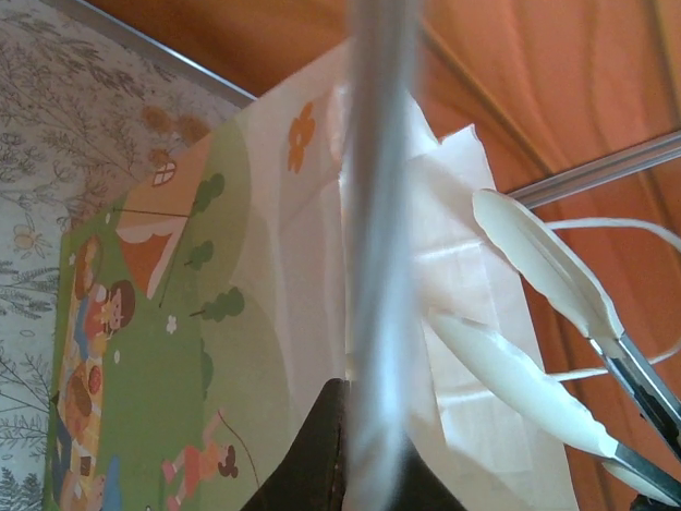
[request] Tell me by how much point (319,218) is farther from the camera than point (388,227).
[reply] About 2.4 cm
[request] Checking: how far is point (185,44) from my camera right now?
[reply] About 44.5 cm
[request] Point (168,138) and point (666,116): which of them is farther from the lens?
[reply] Point (666,116)
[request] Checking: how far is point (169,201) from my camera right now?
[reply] About 21.2 cm
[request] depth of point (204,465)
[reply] About 16.5 cm
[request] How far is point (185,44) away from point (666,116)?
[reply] About 70.3 cm
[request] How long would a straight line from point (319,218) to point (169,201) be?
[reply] About 10.4 cm
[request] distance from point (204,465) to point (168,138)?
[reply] About 31.6 cm
